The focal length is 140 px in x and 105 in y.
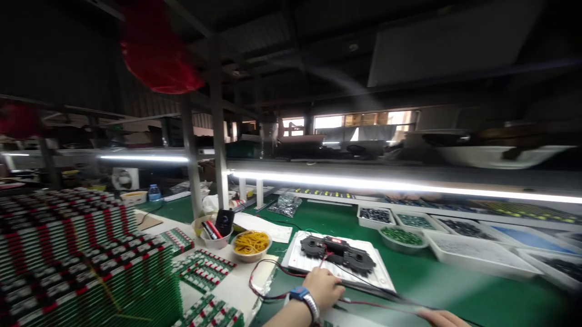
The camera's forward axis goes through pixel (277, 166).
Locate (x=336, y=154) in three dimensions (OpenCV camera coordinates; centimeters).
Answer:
(18.8, -5.0, 46.0)

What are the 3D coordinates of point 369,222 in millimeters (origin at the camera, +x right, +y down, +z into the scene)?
(428, 354, 674)

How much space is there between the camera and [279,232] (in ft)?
2.083

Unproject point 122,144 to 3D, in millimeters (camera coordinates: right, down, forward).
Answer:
(-933, -177, 856)

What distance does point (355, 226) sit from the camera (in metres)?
0.746

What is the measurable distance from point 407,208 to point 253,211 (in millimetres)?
872

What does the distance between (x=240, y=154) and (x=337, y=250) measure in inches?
22.65

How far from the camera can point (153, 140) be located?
0.796 meters

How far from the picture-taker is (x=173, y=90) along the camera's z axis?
1.341 ft

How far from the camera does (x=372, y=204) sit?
833 millimetres

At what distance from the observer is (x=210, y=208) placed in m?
0.691

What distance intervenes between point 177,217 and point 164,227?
141 millimetres

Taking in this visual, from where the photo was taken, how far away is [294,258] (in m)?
0.479

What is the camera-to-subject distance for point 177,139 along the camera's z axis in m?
0.697

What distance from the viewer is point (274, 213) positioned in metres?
0.832
